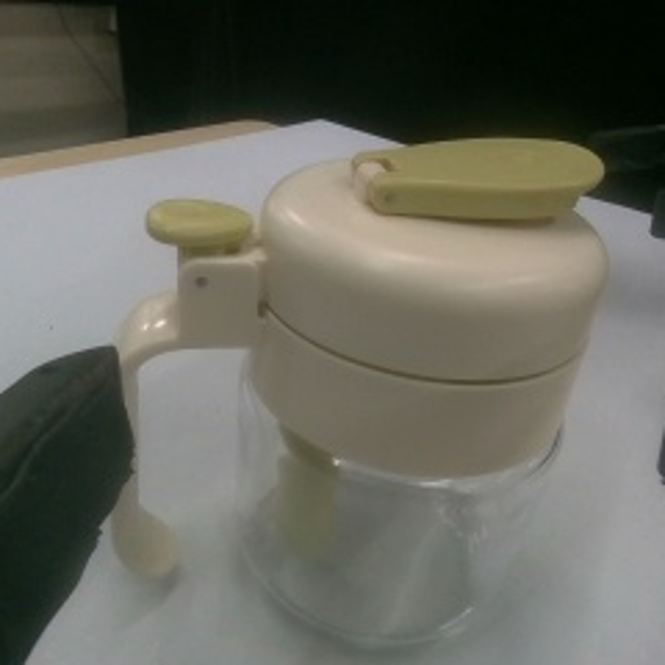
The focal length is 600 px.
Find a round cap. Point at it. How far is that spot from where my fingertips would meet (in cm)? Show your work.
Where the fingertips would meet: at (386, 372), depth ≈ 11.4 cm
Round cap: at (439, 297), depth ≈ 10.8 cm
Ahead = object depth - fingertip depth = 10.8 - 11.4 = -0.6 cm
Right of the fingertips ≈ 0.9 cm
Down from the fingertips ≈ -1.4 cm
Straight-line distance = √(ahead² + right² + down²) = √((-0.6)² + 0.9² + (-1.4)²) = 1.8 cm
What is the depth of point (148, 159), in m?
0.50
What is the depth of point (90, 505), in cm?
8.1
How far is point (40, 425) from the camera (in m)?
0.07
